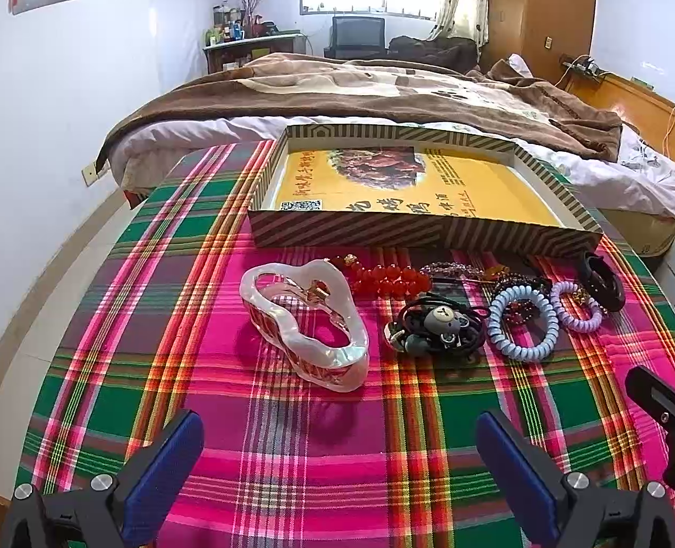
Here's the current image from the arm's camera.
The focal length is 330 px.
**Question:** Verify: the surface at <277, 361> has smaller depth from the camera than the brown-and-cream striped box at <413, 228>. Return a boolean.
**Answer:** True

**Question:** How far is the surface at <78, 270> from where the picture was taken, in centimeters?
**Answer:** The camera is 105.1cm from the surface at <78, 270>.

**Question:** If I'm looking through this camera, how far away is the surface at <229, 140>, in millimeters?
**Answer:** It's roughly 682mm from the lens.

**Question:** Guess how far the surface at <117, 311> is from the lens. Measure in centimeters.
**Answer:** It's 21.0cm away.

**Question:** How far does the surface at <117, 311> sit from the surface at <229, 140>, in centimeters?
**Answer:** Around 58.4cm, point to point.

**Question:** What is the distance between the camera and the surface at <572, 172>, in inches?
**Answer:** The camera is 25.8in from the surface at <572, 172>.

